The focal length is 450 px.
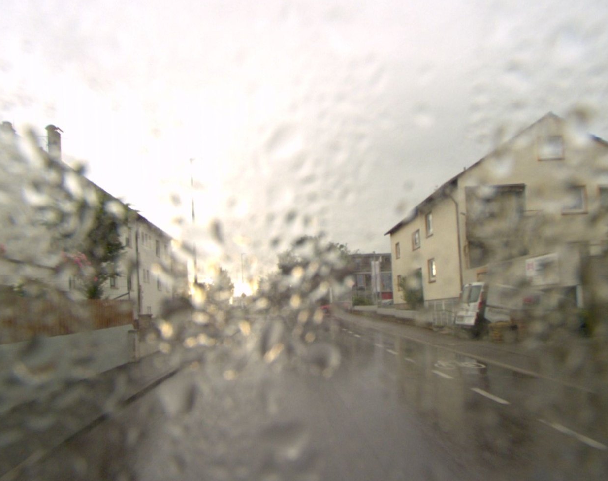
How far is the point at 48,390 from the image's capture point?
701 centimetres

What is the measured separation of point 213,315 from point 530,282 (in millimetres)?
15819

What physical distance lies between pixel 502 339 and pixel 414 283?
1695cm

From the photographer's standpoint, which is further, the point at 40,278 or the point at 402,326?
the point at 402,326

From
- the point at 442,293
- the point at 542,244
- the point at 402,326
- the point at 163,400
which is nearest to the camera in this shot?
the point at 163,400

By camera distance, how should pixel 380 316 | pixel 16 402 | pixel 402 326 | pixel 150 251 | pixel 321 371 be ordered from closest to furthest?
pixel 16 402, pixel 321 371, pixel 402 326, pixel 380 316, pixel 150 251

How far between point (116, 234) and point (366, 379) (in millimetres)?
6926

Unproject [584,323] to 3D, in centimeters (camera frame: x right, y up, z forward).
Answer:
(810, -247, 1323)

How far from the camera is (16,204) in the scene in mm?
18691

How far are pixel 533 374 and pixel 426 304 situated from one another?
20.7 meters

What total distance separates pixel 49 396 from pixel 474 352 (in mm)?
10152

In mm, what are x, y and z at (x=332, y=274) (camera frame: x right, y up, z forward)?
(3569, -4741, 59882)

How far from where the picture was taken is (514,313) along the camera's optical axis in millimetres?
13511

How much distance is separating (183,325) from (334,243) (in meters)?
48.2

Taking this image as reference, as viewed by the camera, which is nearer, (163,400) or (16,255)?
(163,400)

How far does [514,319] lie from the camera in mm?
13305

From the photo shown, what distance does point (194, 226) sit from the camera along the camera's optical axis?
2032 cm

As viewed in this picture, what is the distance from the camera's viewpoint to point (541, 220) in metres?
22.7

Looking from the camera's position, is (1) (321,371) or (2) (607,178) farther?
(2) (607,178)

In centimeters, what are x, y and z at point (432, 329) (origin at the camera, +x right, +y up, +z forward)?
(543, -386, 1910)

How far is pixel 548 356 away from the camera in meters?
10.6

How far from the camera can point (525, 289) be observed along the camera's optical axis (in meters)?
17.1

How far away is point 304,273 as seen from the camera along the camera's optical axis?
61.1m
